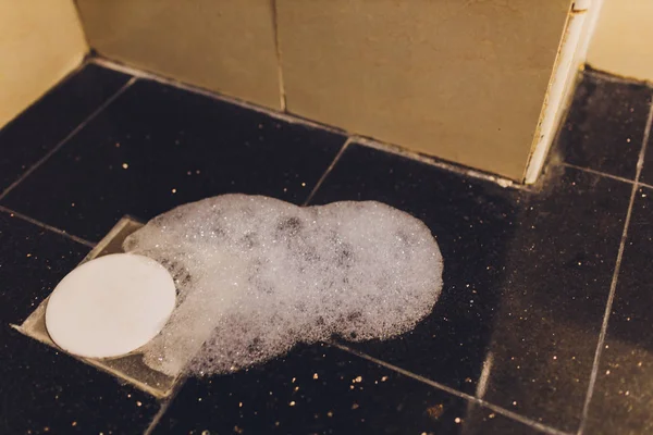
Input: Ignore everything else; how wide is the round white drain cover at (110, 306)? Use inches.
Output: Probably around 4.2 in.
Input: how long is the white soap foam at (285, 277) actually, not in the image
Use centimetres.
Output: 25.7 cm or so.
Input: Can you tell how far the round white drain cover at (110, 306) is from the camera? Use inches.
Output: Around 30.9 in.
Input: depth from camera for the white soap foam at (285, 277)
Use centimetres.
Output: Maybe 80.5 cm.
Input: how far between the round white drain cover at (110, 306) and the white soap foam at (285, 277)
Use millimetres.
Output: My estimate is 143 mm.
